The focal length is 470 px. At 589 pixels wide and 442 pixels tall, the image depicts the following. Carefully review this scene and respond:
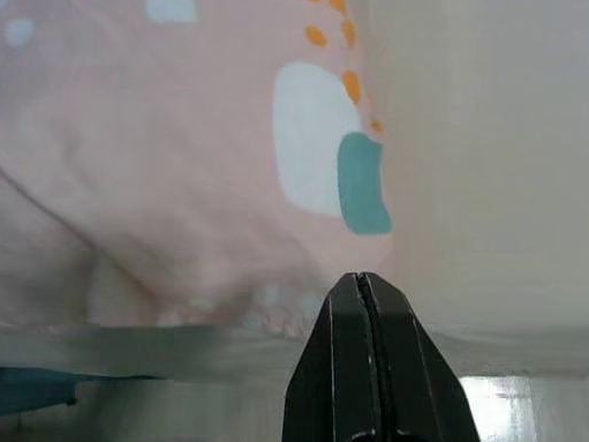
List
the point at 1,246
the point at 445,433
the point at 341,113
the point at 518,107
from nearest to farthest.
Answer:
the point at 445,433 → the point at 1,246 → the point at 341,113 → the point at 518,107

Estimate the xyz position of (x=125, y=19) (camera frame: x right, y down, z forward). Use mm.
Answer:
(-72, -87, 207)

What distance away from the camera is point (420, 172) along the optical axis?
0.917 feet

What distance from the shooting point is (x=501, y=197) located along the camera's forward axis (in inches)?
10.72

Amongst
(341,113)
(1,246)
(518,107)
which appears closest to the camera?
(1,246)

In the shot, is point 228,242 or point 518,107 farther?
point 518,107

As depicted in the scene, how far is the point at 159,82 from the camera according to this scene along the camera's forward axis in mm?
205

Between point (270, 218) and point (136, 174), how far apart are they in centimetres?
5.9

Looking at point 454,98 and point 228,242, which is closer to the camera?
point 228,242

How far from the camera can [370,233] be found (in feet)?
0.764

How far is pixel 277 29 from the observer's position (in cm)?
22.9

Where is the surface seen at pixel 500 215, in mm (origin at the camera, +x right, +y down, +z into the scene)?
(121, -3, 270)

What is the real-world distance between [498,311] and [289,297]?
0.130m

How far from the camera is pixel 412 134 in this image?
287 millimetres

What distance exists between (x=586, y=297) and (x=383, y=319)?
0.233m

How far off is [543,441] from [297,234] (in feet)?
2.024

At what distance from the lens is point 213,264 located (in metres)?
0.204

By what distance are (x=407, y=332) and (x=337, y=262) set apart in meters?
0.141

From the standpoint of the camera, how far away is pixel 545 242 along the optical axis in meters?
0.264

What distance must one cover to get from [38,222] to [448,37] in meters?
0.263

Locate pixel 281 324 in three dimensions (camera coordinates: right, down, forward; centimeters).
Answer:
(-0.6, 4.6, 21.1)

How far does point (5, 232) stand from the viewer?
7.54 inches

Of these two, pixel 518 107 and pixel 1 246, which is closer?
pixel 1 246
